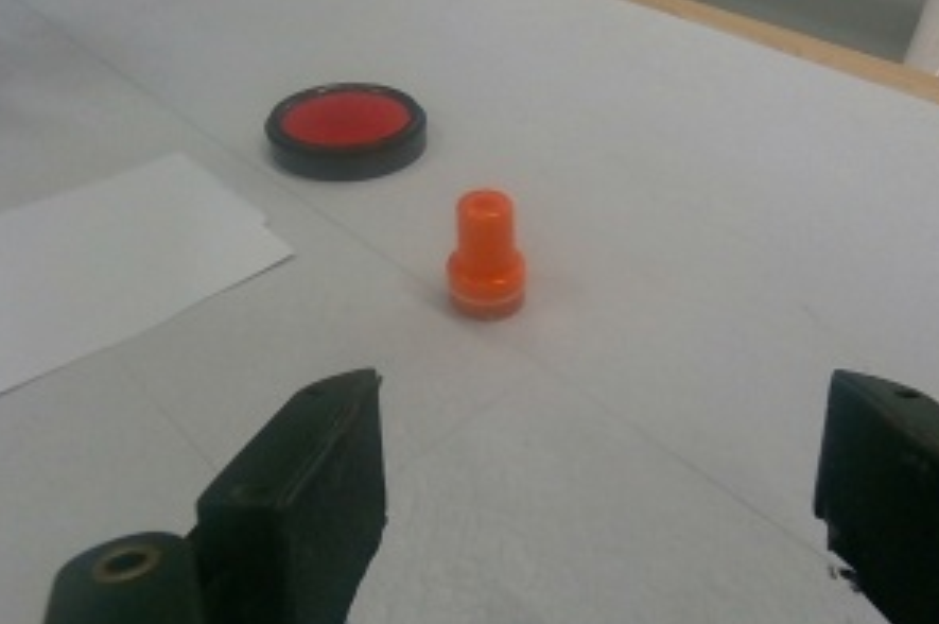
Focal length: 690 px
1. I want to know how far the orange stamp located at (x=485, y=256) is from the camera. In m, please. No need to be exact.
It's roughly 0.22 m from the lens.
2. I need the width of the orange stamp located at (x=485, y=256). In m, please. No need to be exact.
It measures about 0.02 m.
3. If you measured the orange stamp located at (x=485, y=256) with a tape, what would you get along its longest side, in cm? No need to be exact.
I'd say 4 cm.
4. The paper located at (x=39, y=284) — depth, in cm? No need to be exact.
Roughly 24 cm from the viewpoint.
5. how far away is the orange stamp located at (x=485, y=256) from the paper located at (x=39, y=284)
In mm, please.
My estimate is 156 mm.
